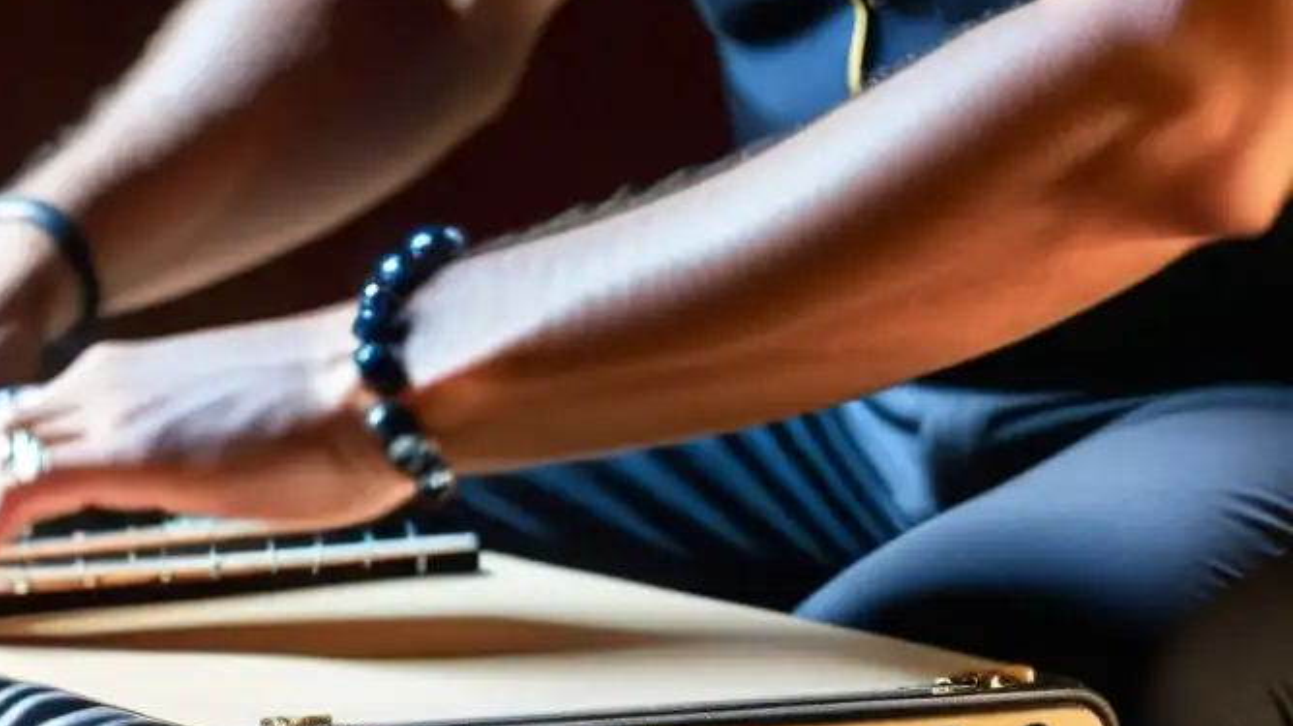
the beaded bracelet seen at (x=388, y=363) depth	138 cm
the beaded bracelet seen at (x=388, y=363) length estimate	7 cm
